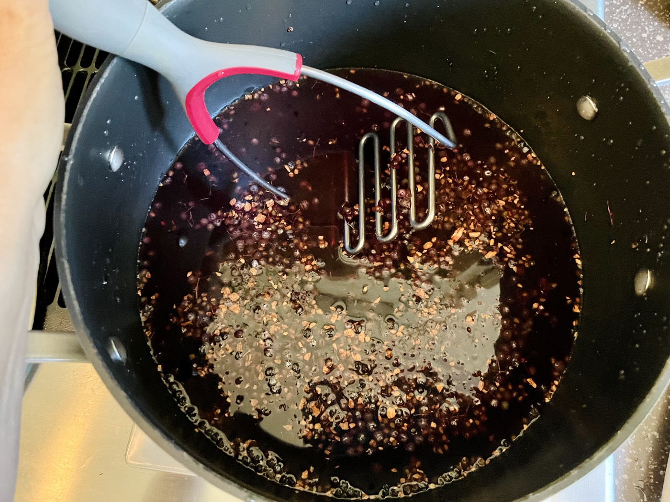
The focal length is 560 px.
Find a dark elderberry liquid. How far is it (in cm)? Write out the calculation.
Pixel: (369, 313)
Opposite edges: (141, 253), (574, 326)
Size in the image = sqrt((574 - 141)^2 + (326 - 253)^2) = 439 px
True size ≈ 23.0 cm
Distance = focal length * true size / size in the image = 560 * 23.0 / 439 = 29.3 cm
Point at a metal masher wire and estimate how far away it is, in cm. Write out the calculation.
Pixel: (395, 184)
Opposite edges: (356, 254), (437, 112)
Size in the image = sqrt((437 - 356)^2 + (254 - 112)^2) = 163 px
True size ≈ 8.7 cm
Distance = focal length * true size / size in the image = 560 * 8.7 / 163 = 29.9 cm
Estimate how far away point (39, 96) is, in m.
0.199
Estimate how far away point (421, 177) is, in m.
0.306
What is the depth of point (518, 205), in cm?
30.4
